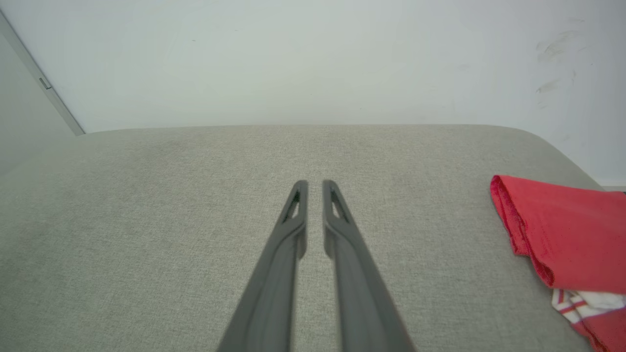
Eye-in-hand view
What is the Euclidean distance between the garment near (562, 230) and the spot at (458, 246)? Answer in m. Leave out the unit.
0.100
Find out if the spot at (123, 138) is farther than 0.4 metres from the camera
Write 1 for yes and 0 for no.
1
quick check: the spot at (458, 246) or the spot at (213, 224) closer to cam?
spot at (458, 246)
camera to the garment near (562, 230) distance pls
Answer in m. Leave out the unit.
0.228
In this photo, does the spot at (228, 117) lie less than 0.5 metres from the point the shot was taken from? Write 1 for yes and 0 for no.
0
